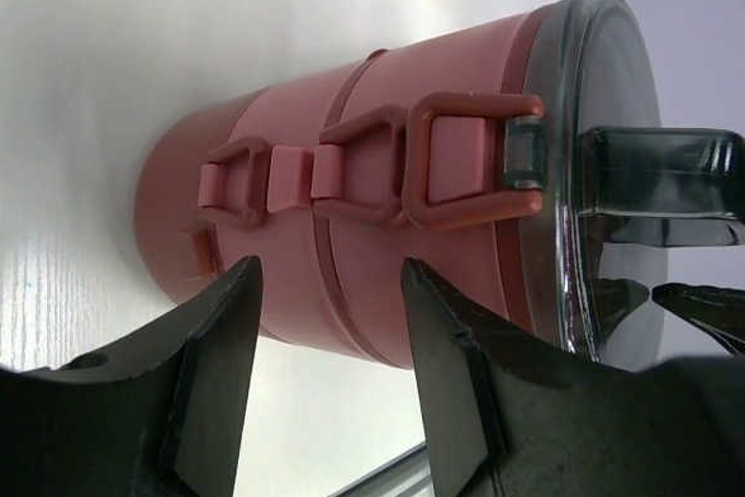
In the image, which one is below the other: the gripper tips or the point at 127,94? the gripper tips
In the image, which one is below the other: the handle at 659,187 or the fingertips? the fingertips
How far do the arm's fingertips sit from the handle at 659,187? 9.2 centimeters
